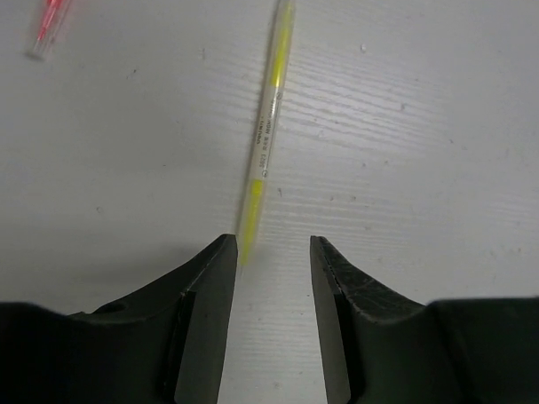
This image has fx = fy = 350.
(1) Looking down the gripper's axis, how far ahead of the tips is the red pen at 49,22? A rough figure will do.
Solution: Approx. 8cm.
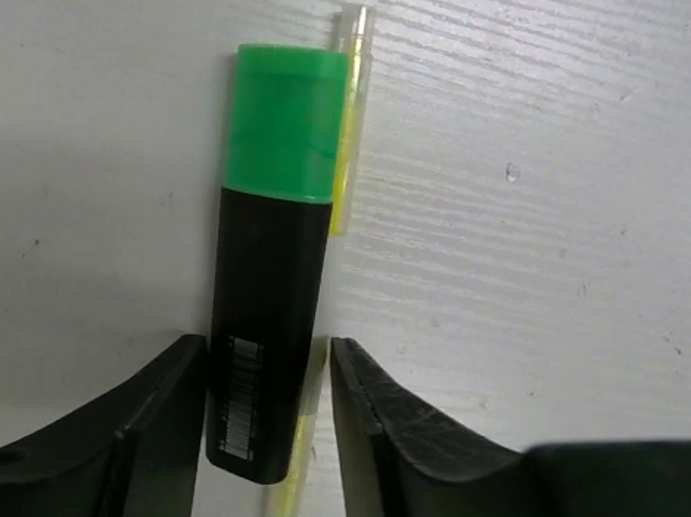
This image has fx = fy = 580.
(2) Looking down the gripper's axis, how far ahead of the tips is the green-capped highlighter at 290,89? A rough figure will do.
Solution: Approx. 3cm.
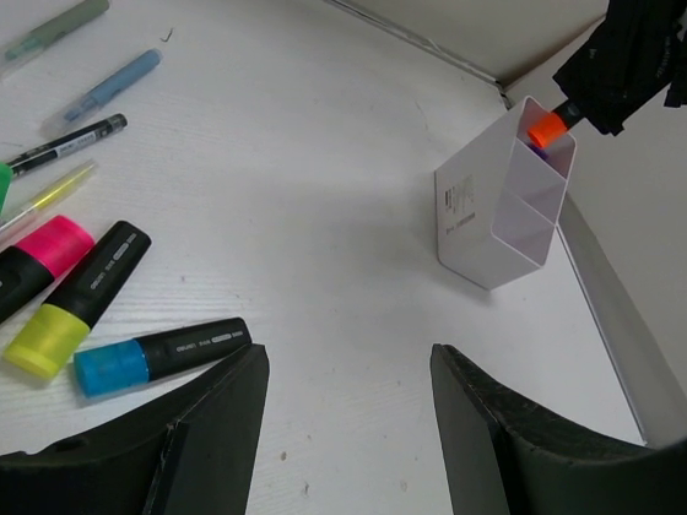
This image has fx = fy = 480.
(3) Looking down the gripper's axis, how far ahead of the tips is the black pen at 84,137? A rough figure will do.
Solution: Approx. 19cm.
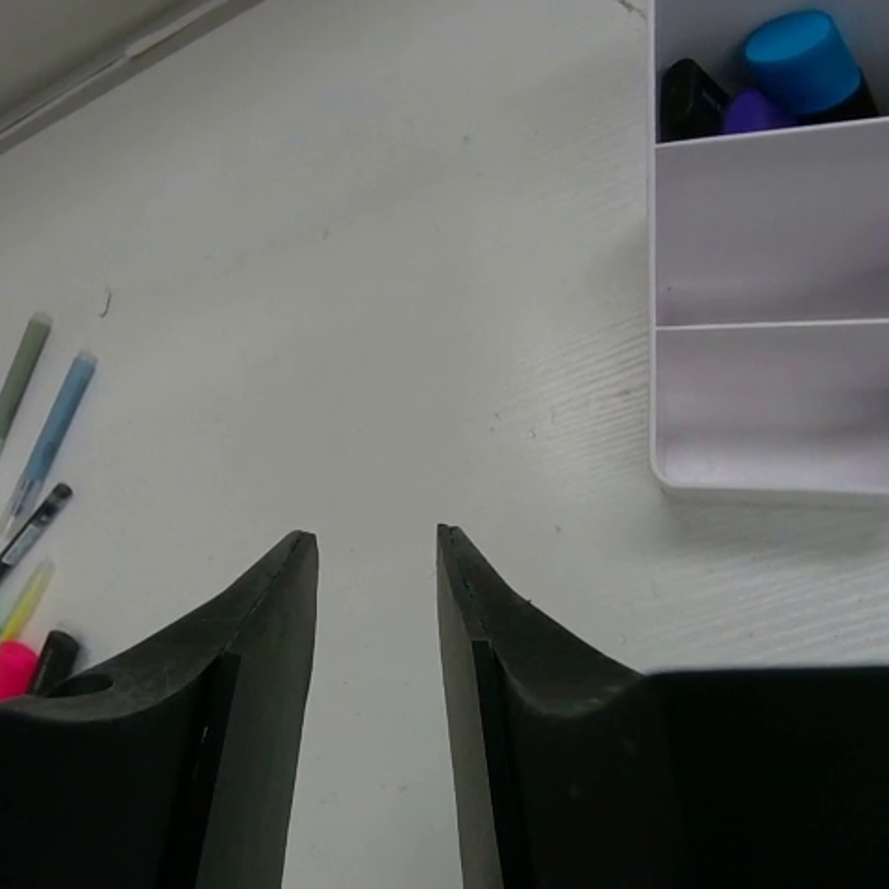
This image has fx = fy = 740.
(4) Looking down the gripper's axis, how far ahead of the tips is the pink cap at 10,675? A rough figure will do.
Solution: Approx. 8cm.
